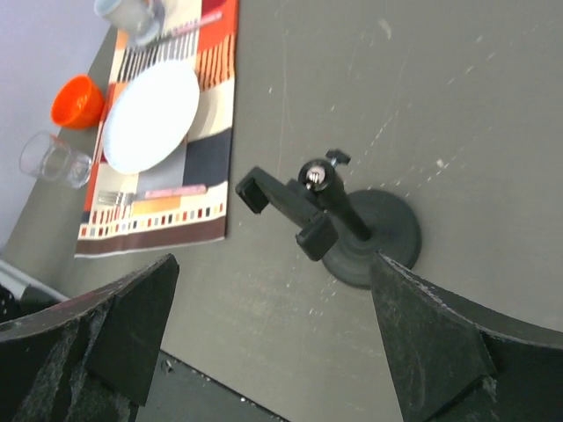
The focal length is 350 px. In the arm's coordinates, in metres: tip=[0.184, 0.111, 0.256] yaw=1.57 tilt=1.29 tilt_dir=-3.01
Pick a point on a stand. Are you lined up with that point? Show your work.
Stand: at (335, 232)
Spot straight below the gripper: (376, 315)
Error right in the picture ~ 0.008 m (measured parallel to the ground, though from here the point appears left of the landing spot)
Error up in the picture ~ 0.035 m
Picture right, in the arm's axes = (cos(yaw), sin(yaw)) = (cos(1.57), sin(1.57)) = (0.001, 1.000)
Picture up, in the arm's axes = (-sin(yaw), cos(yaw)) = (-1.000, 0.001)
Move = error right * picture right + error up * picture up = 0.008 * (0.001, 1.000) + 0.035 * (-1.000, 0.001) = (-0.035, 0.008) m
New position = tip + move = (0.184, 0.111) + (-0.035, 0.008) = (0.149, 0.119) m
Length of the move = sqrt((-0.035)**2 + 0.008**2) = 0.036 m
Lined up (within 0.02 m)? 0.036 >= 0.02, so no
